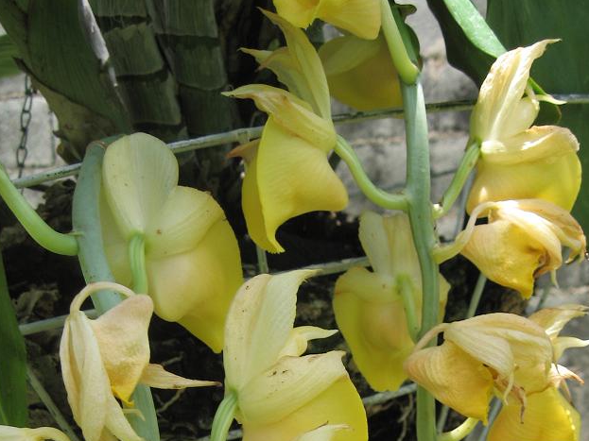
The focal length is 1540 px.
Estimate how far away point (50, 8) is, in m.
0.56
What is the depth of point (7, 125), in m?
1.65
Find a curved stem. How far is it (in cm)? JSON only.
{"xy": [27, 211], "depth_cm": 43.1}
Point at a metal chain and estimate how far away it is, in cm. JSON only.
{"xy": [25, 126], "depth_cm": 117.4}
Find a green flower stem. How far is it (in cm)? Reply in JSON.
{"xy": [396, 41], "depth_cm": 48.4}
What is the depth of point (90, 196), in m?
0.46
